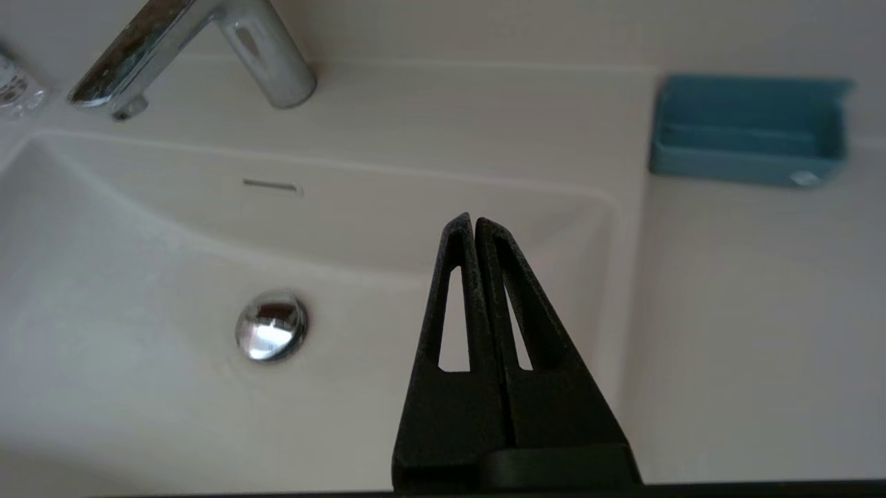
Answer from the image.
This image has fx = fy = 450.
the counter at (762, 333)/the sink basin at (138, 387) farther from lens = The sink basin
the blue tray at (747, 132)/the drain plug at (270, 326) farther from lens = The drain plug
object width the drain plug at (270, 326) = 7.0 centimeters
